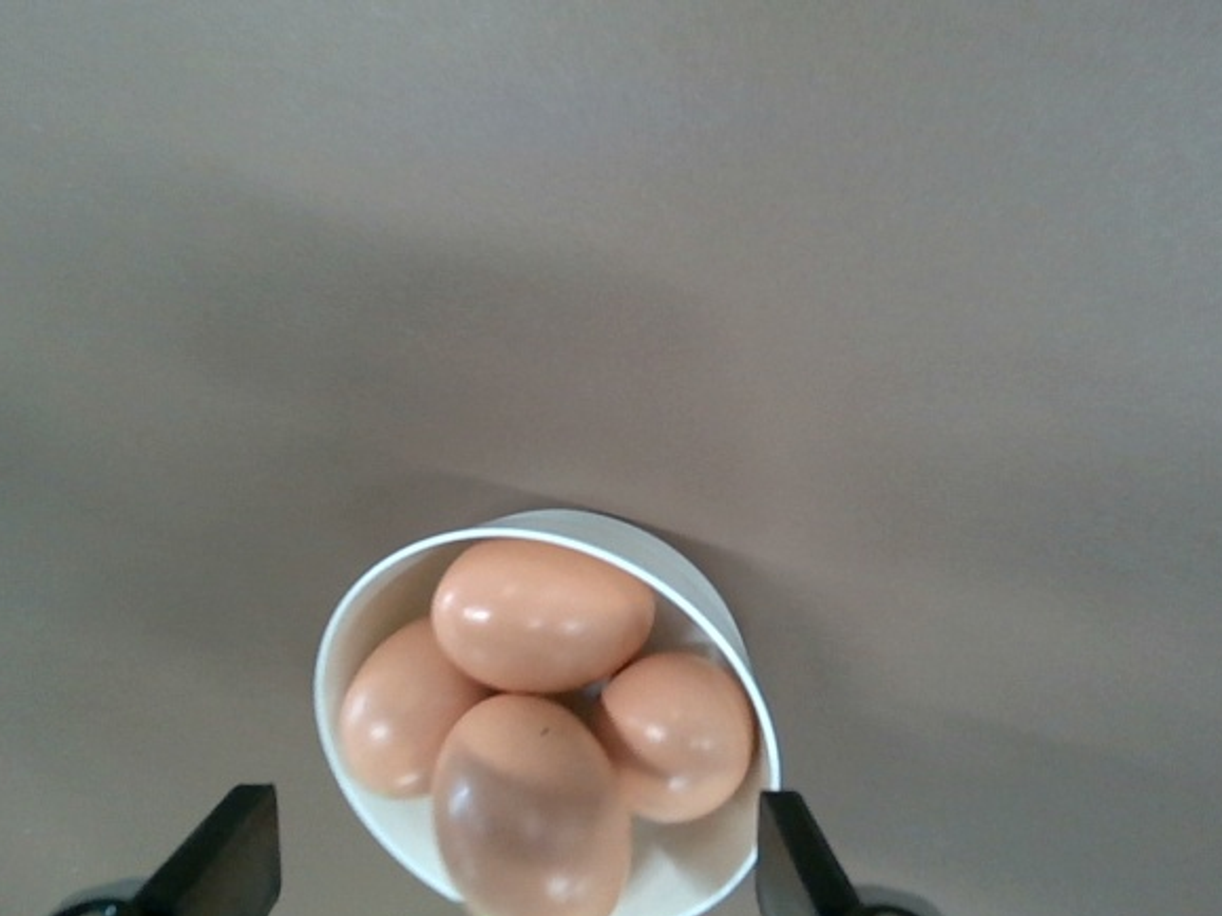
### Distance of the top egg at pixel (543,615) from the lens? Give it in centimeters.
about 18 cm

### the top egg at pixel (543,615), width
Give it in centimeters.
about 4 cm

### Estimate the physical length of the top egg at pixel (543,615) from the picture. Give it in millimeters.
about 52 mm

